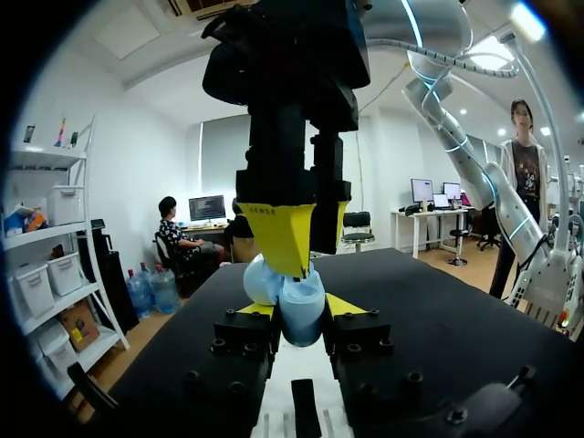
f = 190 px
Give an estimate of the distance between the case at 297,306 and the spot at pixel 300,309. In millimeters, please. 3 millimeters
From the camera, how far is the case at 297,306? In millimeters, please. 89 millimeters
Please report the distance between the lens and the spot at pixel 303,220. In millimeters, please. 76 millimeters
How far is the spot at pixel 360,226 from where the picture was taken? In millimeters, please. 2075 millimeters
Which has the larger depth value, the spot at pixel 419,314 or the spot at pixel 300,309? the spot at pixel 419,314
Tell me how far into the scene the spot at pixel 172,148 sits, measured from the camera. In millimeters, please. 2283 millimeters
Camera distance of the spot at pixel 159,349? In millimeters, please. 198 millimeters
